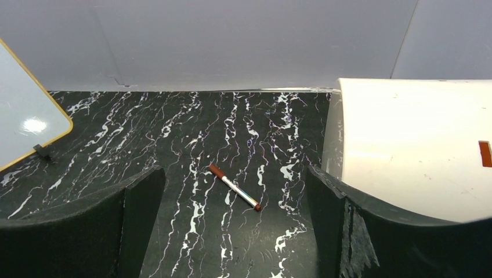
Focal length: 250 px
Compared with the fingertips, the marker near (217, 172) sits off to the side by 0.047 m left.
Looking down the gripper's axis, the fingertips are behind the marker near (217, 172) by 0.196 m.
